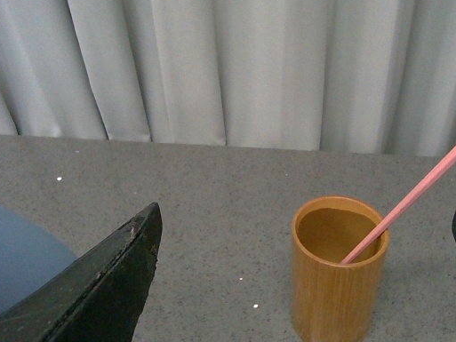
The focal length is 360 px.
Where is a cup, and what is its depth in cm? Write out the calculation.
Position in the image: (333, 293)
Edges: (292, 269), (381, 269)
Size in the image = 381 - 292 = 89 px
Actual size ≈ 7.5 cm
Distance = focal length · actual size / size in the image = 360 · 7.5 / 89 = 30.3 cm
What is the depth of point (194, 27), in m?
0.531
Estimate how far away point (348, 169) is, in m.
0.593
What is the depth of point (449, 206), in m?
0.515
